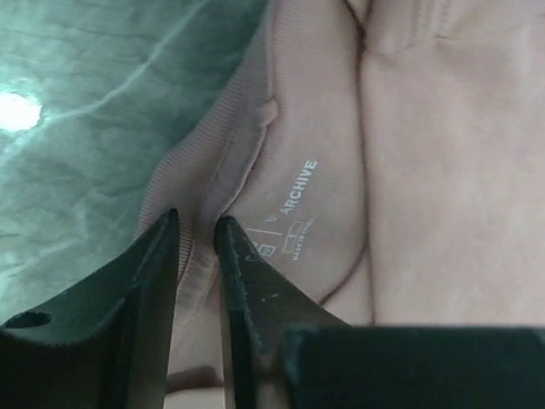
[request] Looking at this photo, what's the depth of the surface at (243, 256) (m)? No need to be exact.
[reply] 0.11 m
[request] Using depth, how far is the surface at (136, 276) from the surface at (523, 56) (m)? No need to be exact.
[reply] 0.12 m
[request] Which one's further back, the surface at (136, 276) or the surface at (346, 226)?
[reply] the surface at (346, 226)
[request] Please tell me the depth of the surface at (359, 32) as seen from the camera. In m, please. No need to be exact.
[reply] 0.14 m
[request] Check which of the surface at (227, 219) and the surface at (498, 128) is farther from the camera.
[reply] the surface at (498, 128)
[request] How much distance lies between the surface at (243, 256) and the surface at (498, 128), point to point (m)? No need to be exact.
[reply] 0.10 m
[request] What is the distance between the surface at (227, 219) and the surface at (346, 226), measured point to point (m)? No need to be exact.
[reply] 0.04 m
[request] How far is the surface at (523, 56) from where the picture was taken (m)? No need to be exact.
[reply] 0.15 m
